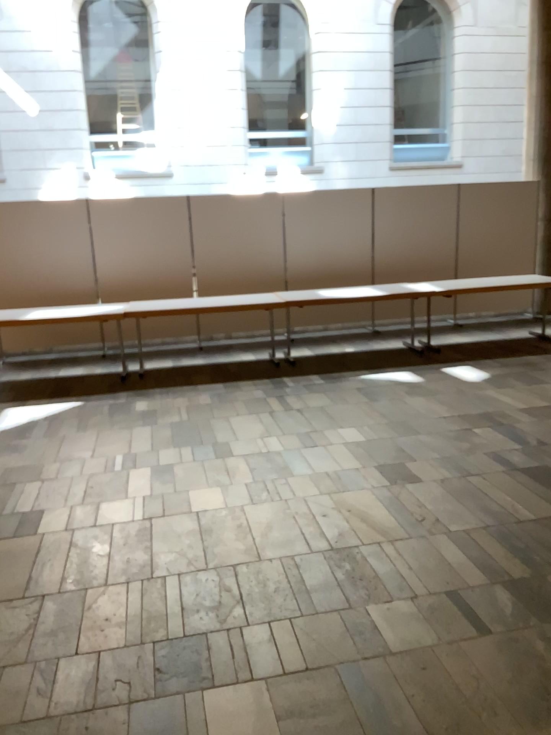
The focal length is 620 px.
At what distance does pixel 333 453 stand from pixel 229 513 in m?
1.04

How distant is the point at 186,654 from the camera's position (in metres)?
2.28

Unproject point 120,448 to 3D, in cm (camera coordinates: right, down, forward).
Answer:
(-111, 64, 446)

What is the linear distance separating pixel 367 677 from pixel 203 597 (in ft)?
2.61

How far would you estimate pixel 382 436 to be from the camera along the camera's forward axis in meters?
4.43

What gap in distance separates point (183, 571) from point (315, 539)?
2.19 ft

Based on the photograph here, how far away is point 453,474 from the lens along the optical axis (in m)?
3.75

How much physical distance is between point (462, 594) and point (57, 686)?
1601 mm

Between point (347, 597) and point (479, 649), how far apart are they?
56cm

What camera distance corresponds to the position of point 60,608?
260 cm

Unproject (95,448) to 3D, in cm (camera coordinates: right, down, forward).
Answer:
(-130, 64, 448)

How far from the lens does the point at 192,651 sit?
229cm

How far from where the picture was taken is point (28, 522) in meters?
3.38

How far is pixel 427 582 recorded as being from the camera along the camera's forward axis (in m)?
2.65

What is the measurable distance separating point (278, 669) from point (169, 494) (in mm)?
1635

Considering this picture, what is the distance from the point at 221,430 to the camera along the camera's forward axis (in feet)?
15.5

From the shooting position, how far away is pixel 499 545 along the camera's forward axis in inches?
115

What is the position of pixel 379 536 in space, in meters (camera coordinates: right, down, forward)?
(0.52, 0.88, 3.05)
